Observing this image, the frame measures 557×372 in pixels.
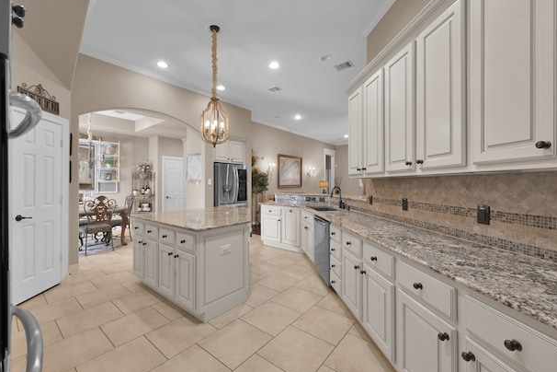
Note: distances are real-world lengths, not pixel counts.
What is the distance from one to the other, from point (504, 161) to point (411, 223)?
117 centimetres

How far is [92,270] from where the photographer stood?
11.5 ft

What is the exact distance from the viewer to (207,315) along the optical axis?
2.26 metres

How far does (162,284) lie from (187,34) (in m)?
2.96

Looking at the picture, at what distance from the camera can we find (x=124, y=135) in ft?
23.2

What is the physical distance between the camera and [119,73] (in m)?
3.71

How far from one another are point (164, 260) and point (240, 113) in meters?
4.04

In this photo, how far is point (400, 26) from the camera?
243 centimetres

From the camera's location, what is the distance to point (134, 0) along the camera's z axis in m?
2.51

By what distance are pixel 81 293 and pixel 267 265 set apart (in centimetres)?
229

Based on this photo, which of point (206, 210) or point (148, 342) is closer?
point (148, 342)

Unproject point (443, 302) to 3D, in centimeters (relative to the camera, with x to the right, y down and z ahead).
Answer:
(77, 55, 119)

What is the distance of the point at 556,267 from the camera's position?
1.22 m

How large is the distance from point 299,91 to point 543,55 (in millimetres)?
4187

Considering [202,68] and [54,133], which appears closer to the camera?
[54,133]

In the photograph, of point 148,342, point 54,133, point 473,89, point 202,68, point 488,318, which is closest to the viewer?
point 488,318

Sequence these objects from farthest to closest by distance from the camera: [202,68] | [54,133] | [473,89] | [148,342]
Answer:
[202,68], [54,133], [148,342], [473,89]

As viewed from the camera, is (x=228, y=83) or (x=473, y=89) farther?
(x=228, y=83)

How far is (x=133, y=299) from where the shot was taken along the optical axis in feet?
8.74

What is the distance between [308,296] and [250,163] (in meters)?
3.79

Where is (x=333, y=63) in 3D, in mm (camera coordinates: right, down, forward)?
(847, -1901, 3846)

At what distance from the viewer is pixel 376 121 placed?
93.5 inches

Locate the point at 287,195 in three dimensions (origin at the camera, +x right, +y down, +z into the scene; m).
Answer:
(0.18, 0.21, 5.47)
